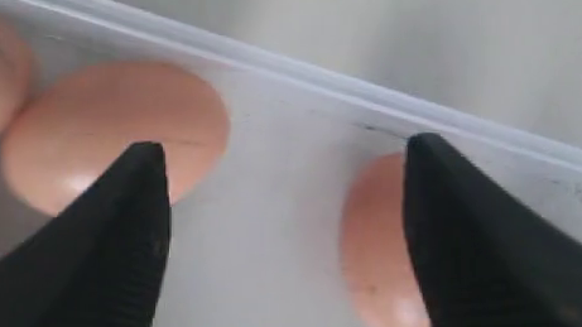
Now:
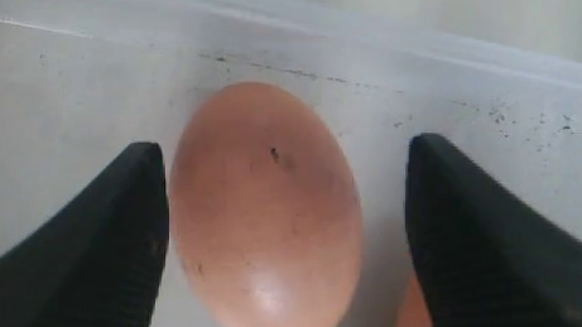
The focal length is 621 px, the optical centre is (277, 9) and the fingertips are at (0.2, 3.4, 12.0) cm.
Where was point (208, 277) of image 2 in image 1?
[375, 298]
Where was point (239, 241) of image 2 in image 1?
[391, 272]
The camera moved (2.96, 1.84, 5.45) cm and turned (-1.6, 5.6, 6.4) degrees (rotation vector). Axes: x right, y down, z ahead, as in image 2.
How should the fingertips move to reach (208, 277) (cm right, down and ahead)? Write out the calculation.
Match in image 1: (375, 298)
Lens distortion: small
Without the rotation = (375, 298) rotated by (1.6, -5.6, -6.4) degrees = (343, 265)
Parallax in x = 343 − 208 = 135 px
Pixels from centre = 343 − 277 = 66 px
Depth = (focal length × move right − pixels from centre × move ahead) / parallax = (621 × 2.96 − 66 × 5.45) / 135 = (1838.16 − 359.7) / 135 = 1478.46 / 135 = 11.0 cm
Right of the camera = (x − centre x) × depth / focal length = (208 − 277) × 11.0 / 621 = -1.2 cm
Down from the camera = (y − centre y) × depth / focal length = (277 − 9) × 11.0 / 621 = 4.7 cm
From the fingertips = (right, down, depth) − fingertips = (-1.2, 4.7, 11.0) − (0.2, 3.4, 12.0) = (-1.4, 1.3, -1.0) cm
Is that point where the fingertips would close? yes
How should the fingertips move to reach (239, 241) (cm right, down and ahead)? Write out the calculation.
Match in image 1: (391, 272)
Lens distortion: small
Without the rotation = (391, 272) rotated by (1.6, -5.6, -6.4) degrees = (355, 237)
Parallax in x = 355 − 239 = 116 px
Pixels from centre = 355 − 277 = 78 px
Depth = (focal length × move right − pixels from centre × move ahead) / parallax = (621 × 2.96 − 78 × 5.45) / 116 = (1838.16 − 425.1) / 116 = 1413.06 / 116 = 12.2 cm
Right of the camera = (x − centre x) × depth / focal length = (239 − 277) × 12.2 / 621 = -0.7 cm
Down from the camera = (y − centre y) × depth / focal length = (241 − 9) × 12.2 / 621 = 4.6 cm
From the fingertips = (right, down, depth) − fingertips = (-0.7, 4.6, 12.2) − (0.2, 3.4, 12.0) = (-0.9, 1.2, 0.2) cm
Is that point where the fingertips would close? maybe
